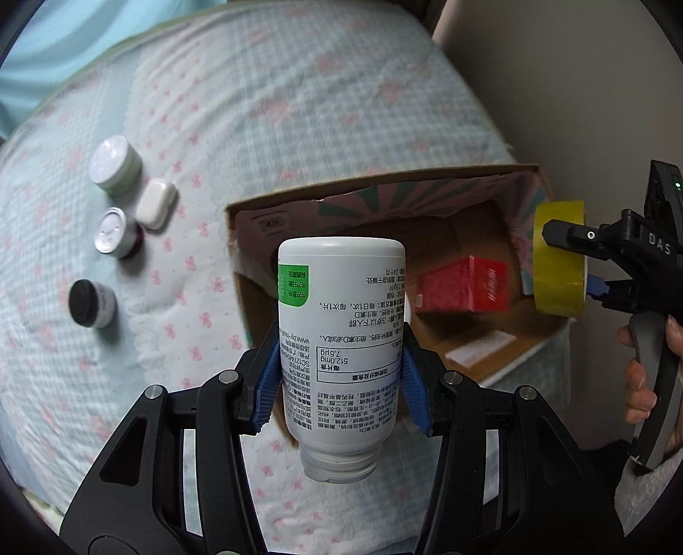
closer to camera (the white earbud case at (x=155, y=203) vs the tape roll at (x=557, y=261)): the tape roll
distance to the open cardboard box at (x=272, y=201) minus distance to the white pill bottle at (x=341, y=325): 9 cm
the patterned bedspread at (x=298, y=107) range from camera: 29 cm
camera range to the red carton at (x=465, y=284): 18 cm
closest to lens, the surface at (x=454, y=124) or the surface at (x=290, y=304): the surface at (x=290, y=304)
